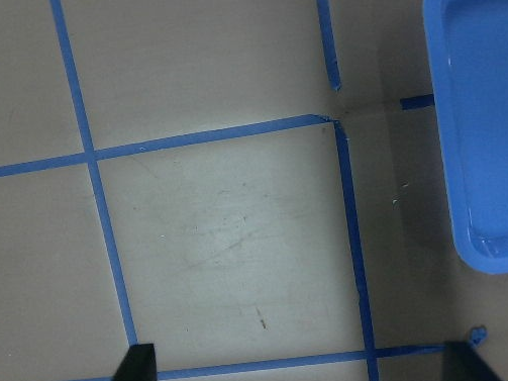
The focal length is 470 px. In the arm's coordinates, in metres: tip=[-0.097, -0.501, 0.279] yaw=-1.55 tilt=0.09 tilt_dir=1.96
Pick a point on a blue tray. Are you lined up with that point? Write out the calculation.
Blue tray: pixel (506, 8)
Spot straight below the gripper: (305, 196)
Gap right in the picture ≈ 0.171 m
Gap up in the picture ≈ 0.163 m
Picture right, in the arm's axes = (cos(yaw), sin(yaw)) = (cos(-1.55), sin(-1.55)) = (0.021, -1.000)
Picture up, in the arm's axes = (-sin(yaw), cos(yaw)) = (1.000, 0.021)
Move = gap right × picture right + gap up × picture up = 0.171 × (0.021, -1.000) + 0.163 × (1.000, 0.021) = (0.167, -0.168) m
Target = tip + move = (-0.097, -0.501) + (0.167, -0.168) = (0.070, -0.669) m
Distance to move = √(0.167² + (-0.168)²) = 0.237 m
Lined up (within 0.02 m)? 0.237 ≥ 0.02, so no
